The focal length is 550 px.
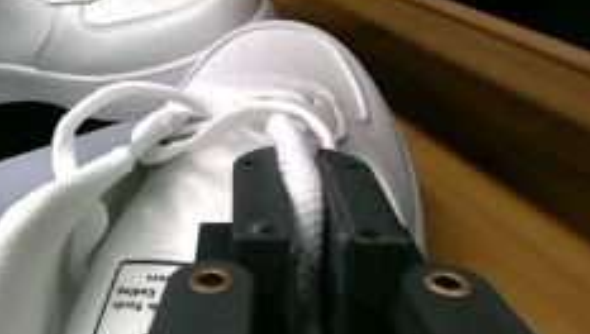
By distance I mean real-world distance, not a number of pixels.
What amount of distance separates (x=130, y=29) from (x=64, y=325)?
20.5 cm

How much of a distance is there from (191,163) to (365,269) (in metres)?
0.092

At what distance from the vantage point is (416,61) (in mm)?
385

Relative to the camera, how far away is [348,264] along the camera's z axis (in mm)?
80

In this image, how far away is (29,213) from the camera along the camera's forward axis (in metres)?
0.113

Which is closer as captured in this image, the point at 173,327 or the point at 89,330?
the point at 173,327

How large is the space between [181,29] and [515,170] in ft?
0.623

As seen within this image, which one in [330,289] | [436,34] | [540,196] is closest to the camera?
[330,289]

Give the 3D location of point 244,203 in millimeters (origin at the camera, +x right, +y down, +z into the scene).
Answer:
(-9, 6, 91)

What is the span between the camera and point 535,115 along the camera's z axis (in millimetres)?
323

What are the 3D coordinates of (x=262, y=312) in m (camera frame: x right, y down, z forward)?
(-0.005, 0.022, 0.082)

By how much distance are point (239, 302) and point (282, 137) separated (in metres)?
0.066

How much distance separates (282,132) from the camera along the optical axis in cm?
13.1

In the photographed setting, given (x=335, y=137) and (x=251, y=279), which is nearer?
(x=251, y=279)

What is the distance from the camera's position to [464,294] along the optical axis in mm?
74

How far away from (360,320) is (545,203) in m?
0.211

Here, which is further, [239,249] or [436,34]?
[436,34]

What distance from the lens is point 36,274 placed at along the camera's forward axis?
11.6 centimetres

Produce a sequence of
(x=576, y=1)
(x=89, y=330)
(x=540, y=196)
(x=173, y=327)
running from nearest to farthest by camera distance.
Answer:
1. (x=173, y=327)
2. (x=89, y=330)
3. (x=540, y=196)
4. (x=576, y=1)

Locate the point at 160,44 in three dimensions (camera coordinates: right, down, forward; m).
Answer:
(-0.075, -0.068, 0.298)

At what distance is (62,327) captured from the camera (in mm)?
128

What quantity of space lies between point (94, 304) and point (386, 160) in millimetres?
95

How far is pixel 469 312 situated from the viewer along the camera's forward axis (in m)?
0.071
